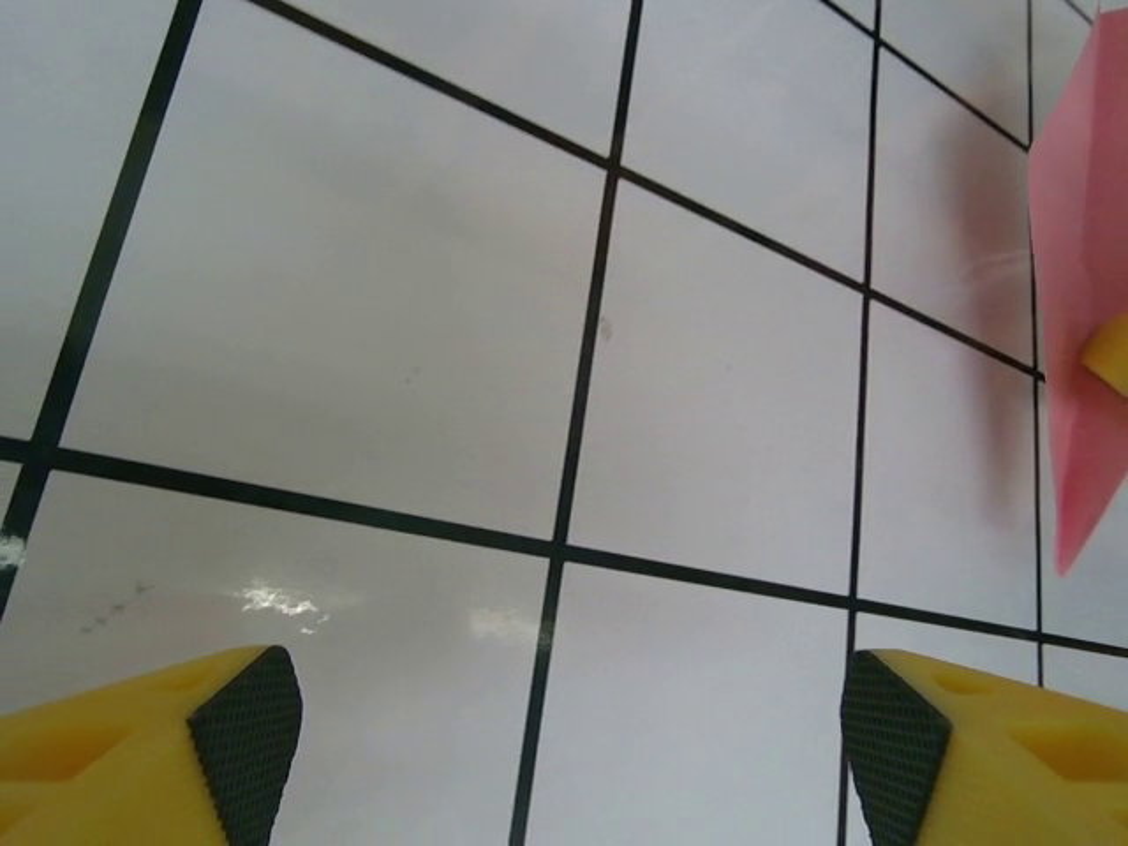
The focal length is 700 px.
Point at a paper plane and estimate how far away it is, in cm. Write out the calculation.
Pixel: (1084, 265)
Edges: (1078, 57), (1078, 556)
Apparent span = 556 - 57 = 499 px
Physical span: about 16.6 cm
Distance = focal length * physical span / apparent span = 700 * 16.6 / 499 = 23.3 cm
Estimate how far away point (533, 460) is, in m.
0.159
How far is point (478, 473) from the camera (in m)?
0.152
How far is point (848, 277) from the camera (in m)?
0.223
